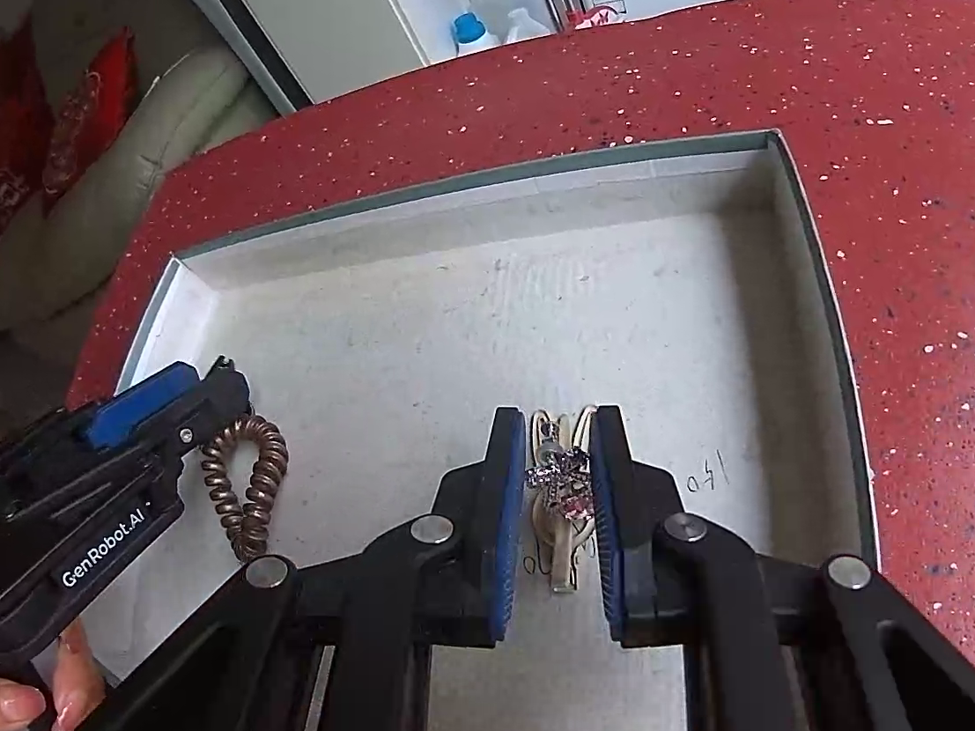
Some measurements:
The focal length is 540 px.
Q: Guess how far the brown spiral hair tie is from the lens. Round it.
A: Around 6 inches
